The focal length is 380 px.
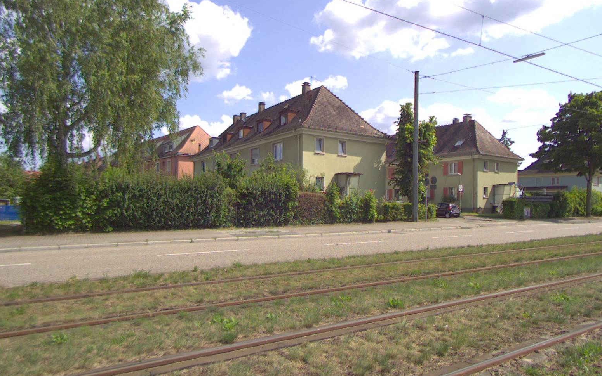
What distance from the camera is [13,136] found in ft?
55.1

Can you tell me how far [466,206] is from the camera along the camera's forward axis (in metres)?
42.7

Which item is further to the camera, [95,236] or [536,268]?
[95,236]

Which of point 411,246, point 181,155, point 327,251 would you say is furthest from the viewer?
point 181,155

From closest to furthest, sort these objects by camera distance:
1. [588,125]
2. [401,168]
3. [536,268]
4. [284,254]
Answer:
[536,268] < [284,254] < [401,168] < [588,125]

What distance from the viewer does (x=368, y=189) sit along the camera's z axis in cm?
2632

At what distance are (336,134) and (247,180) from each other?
1074 cm

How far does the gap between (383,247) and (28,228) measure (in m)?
14.7

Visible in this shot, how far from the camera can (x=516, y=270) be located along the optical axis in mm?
8028

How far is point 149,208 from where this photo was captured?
1832 cm

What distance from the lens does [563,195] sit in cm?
4135

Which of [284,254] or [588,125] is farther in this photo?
[588,125]

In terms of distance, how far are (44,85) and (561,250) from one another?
19.0 m

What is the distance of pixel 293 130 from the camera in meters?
28.7

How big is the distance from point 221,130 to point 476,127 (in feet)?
97.4

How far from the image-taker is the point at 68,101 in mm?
16001

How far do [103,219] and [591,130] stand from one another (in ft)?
136

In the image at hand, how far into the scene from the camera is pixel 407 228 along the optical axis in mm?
21207

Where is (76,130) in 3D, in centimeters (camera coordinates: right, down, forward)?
(-939, -233, 1587)

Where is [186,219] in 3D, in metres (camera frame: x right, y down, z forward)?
(-5.83, 1.55, 19.33)

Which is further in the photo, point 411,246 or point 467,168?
point 467,168

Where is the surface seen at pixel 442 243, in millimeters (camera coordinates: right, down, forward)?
(4911, 1858, 13376)

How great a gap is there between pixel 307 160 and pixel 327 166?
2.02m
